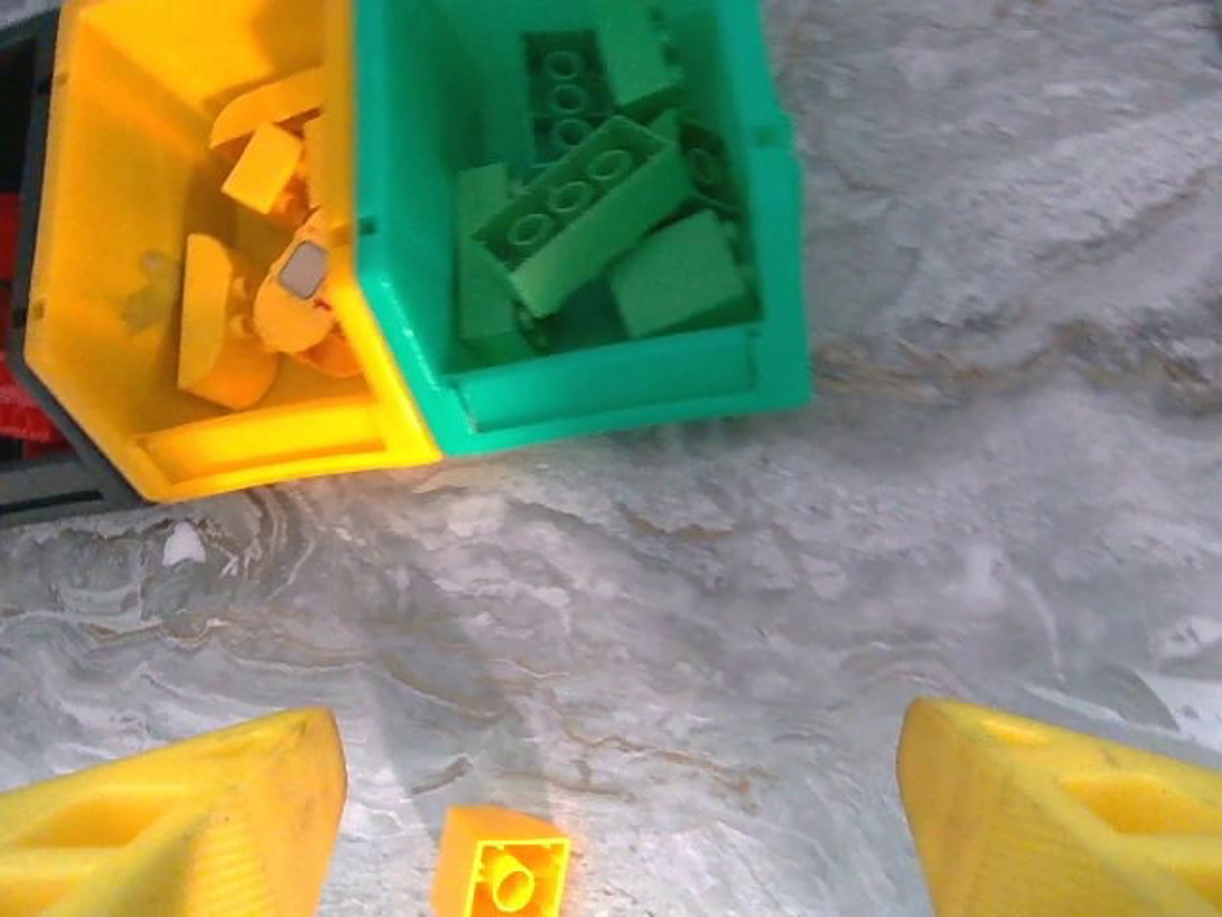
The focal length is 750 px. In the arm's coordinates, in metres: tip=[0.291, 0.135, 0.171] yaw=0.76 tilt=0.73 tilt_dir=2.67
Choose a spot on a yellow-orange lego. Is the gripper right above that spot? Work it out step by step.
Yellow-orange lego: at (503, 864)
Where the gripper would land: (761, 679)
Gap right in the picture ≈ -0.079 m
Gap up in the picture ≈ -0.054 m
Picture right, in the arm's axes = (cos(yaw), sin(yaw)) = (cos(0.76), sin(0.76)) = (0.725, 0.689)
Picture up, in the arm's axes = (-sin(yaw), cos(yaw)) = (-0.689, 0.725)
Move = gap right · picture right + gap up · picture up = -0.079 · (0.725, 0.689) + (-0.054) · (-0.689, 0.725) = (-0.020, -0.094) m
New position = tip + move = (0.291, 0.135) + (-0.020, -0.094) = (0.271, 0.041) m
Length of the move = √((-0.020)² + (-0.094)²) = 0.096 m
Lined up (within 0.02 m)? 0.096 ≥ 0.02, so no
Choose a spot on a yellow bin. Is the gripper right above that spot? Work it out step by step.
Yellow bin: at (149, 71)
Where the gripper would land: (761, 679)
Gap right in the picture ≈ -0.214 m
Gap up in the picture ≈ 0.231 m
Picture right, in the arm's axes = (cos(yaw), sin(yaw)) = (cos(0.76), sin(0.76)) = (0.725, 0.689)
Picture up, in the arm's axes = (-sin(yaw), cos(yaw)) = (-0.689, 0.725)
Move = gap right · picture right + gap up · picture up = -0.214 · (0.725, 0.689) + 0.231 · (-0.689, 0.725) = (-0.314, 0.020) m
New position = tip + move = (0.291, 0.135) + (-0.314, 0.020) = (-0.023, 0.155) m
Length of the move = √((-0.314)² + 0.020²) = 0.315 m
Lined up (within 0.02 m)? 0.315 ≥ 0.02, so no
